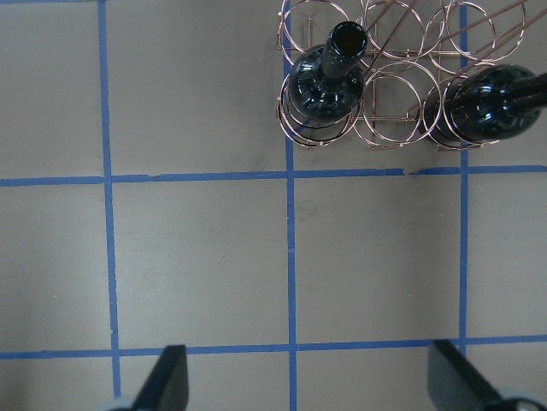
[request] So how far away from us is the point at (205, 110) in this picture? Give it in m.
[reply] About 0.525 m.
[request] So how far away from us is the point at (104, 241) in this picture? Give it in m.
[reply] About 0.534 m.
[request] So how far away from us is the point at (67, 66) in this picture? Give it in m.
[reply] About 0.518 m.
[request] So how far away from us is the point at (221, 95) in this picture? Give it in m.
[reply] About 0.524 m.
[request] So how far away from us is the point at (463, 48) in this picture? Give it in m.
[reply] About 0.528 m.
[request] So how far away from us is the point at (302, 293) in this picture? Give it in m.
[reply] About 0.543 m.
